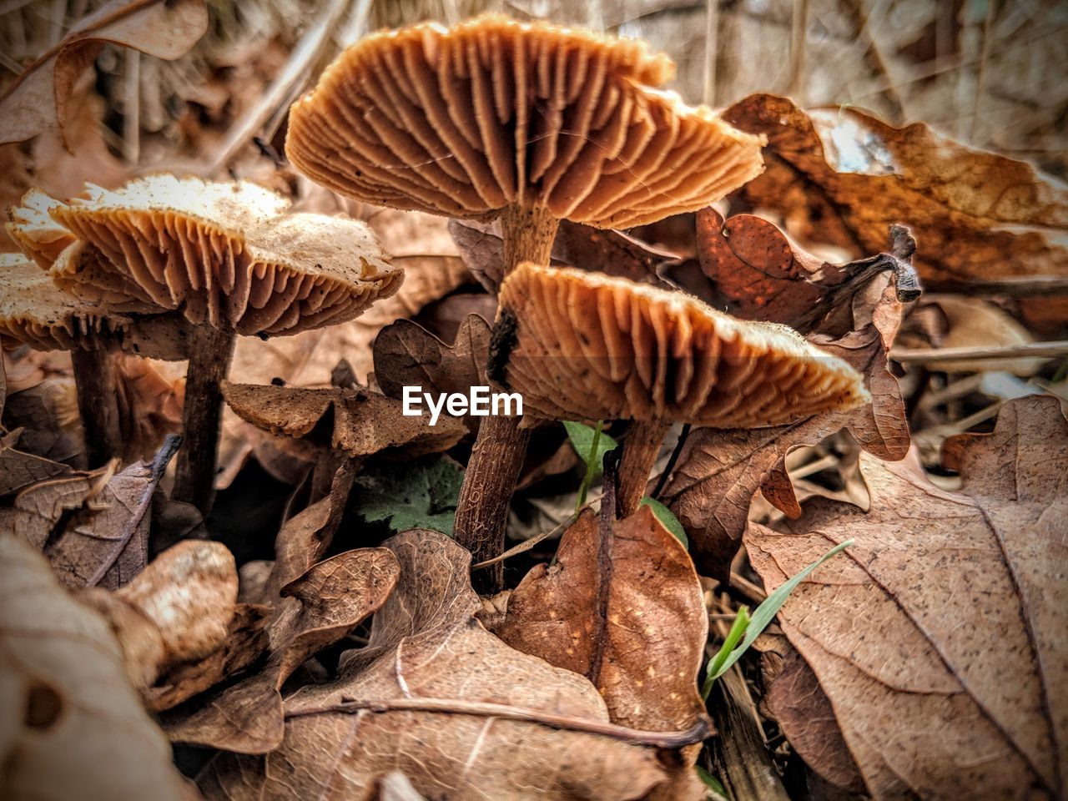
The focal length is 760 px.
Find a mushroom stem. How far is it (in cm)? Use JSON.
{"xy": [501, 430], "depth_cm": 8.4}
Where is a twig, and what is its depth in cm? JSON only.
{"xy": [513, 714], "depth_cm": 5.9}
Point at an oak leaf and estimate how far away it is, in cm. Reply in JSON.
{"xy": [287, 648], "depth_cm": 6.5}
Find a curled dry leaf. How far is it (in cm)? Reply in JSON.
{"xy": [766, 450], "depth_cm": 8.3}
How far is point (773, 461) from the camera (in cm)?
8.1
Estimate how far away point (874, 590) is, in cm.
6.8
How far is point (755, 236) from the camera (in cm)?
9.3
